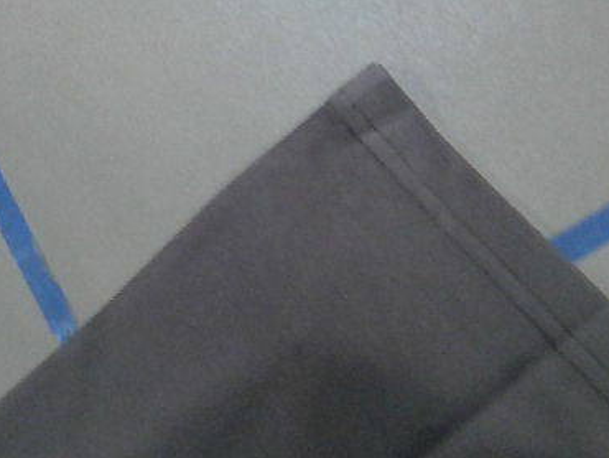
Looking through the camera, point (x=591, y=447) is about 22 centimetres away.
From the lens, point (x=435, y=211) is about 24 centimetres away.
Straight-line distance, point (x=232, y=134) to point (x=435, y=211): 7 centimetres.
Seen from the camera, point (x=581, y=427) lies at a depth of 22 centimetres.
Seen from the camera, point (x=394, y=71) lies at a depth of 26 centimetres.
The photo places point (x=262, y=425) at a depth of 23 centimetres.
